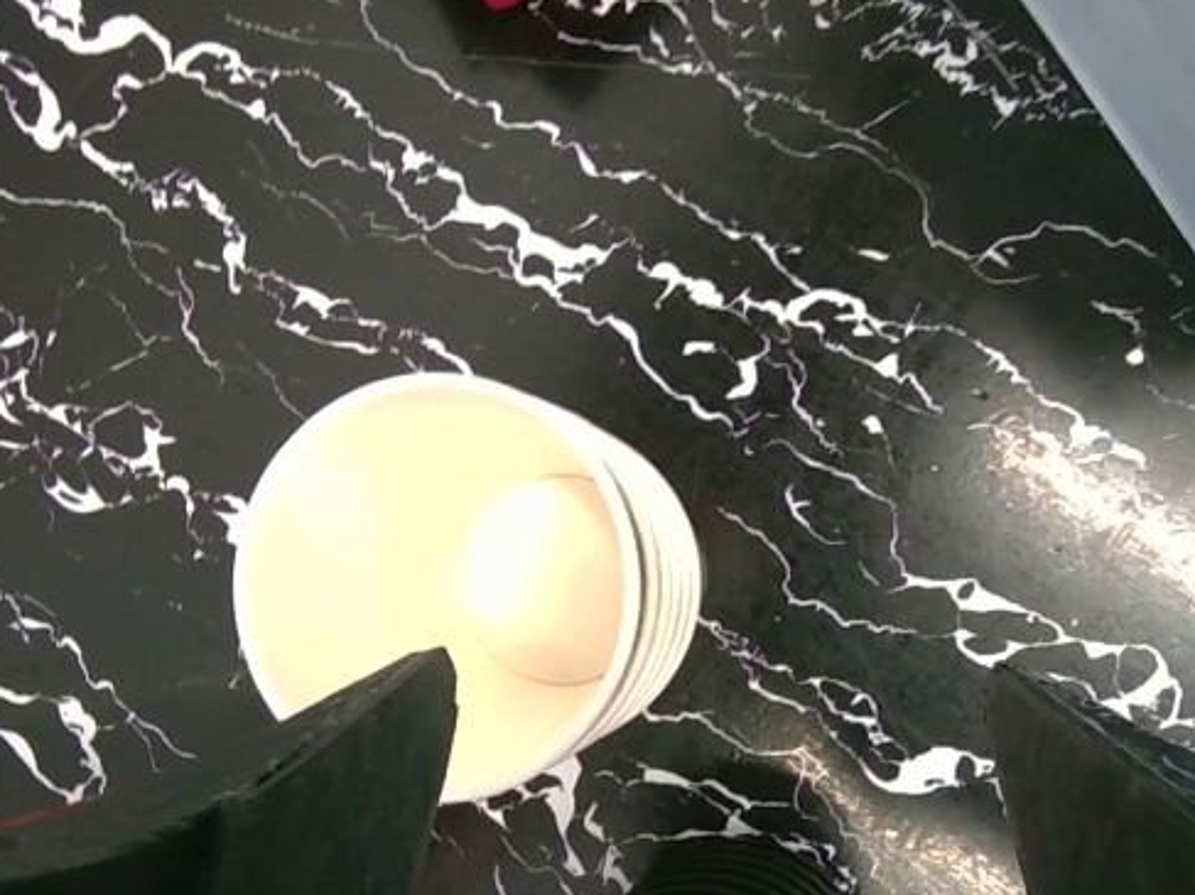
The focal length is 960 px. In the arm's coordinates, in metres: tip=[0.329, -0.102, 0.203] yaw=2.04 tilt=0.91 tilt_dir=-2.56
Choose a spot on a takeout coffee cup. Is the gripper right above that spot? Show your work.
Takeout coffee cup: pixel (445, 508)
Going straight down, the gripper lands at: (810, 637)
Gap right in the picture ≈ -0.093 m
Gap up in the picture ≈ 0.037 m
Picture right, in the arm's axes = (cos(yaw), sin(yaw)) = (cos(2.04), sin(2.04)) = (-0.452, 0.892)
Picture up, in the arm's axes = (-sin(yaw), cos(yaw)) = (-0.892, -0.452)
Move = gap right · picture right + gap up · picture up = -0.093 · (-0.452, 0.892) + 0.037 · (-0.892, -0.452) = (0.009, -0.100) m
New position = tip + move = (0.329, -0.102) + (0.009, -0.100) = (0.338, -0.202) m
Length of the move = √(0.009² + (-0.100)²) = 0.100 m
Lined up (within 0.02 m)? 0.100 ≥ 0.02, so no
